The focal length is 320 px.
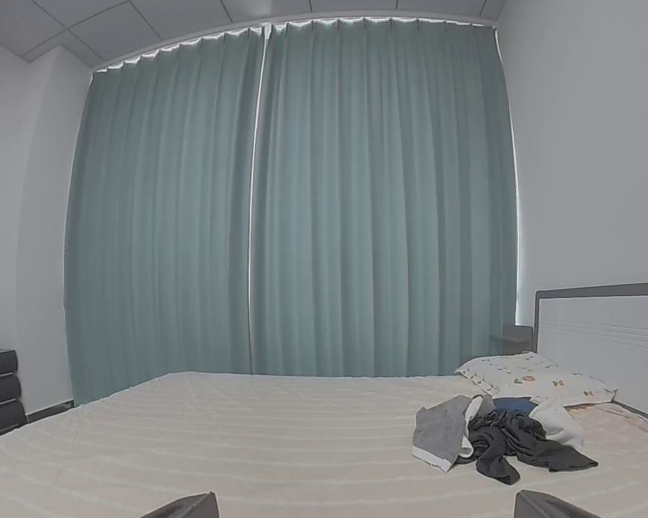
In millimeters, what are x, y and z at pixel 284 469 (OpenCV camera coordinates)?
(-99, 451, 610)

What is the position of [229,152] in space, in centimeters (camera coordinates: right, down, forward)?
(-63.9, -73.3, 221.9)

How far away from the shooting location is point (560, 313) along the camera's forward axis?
1266 millimetres

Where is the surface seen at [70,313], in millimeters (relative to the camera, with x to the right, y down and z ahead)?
(-2045, 326, 2263)

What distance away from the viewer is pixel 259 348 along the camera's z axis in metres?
2.015

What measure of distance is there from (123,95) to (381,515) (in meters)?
3.249

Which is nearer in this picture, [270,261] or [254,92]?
[270,261]

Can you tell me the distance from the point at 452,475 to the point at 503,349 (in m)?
1.451

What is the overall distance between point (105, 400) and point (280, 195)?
151.3 cm

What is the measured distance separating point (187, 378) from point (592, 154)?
217.5cm

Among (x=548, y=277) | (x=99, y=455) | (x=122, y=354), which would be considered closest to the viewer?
(x=99, y=455)

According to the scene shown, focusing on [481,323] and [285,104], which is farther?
[285,104]

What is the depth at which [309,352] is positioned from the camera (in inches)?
77.45

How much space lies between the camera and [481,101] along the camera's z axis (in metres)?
2.053

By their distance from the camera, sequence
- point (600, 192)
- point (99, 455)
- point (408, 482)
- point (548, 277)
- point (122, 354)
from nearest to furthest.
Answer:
point (408, 482)
point (99, 455)
point (600, 192)
point (548, 277)
point (122, 354)

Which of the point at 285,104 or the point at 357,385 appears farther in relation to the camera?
the point at 285,104

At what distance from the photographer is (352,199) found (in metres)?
2.061

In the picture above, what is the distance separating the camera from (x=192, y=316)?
210.6 cm

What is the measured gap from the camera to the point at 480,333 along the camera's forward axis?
73.32 inches

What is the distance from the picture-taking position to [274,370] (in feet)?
6.506

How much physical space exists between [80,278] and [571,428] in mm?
3065

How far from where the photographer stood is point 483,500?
1.425 feet

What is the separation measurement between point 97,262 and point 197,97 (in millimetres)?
1408
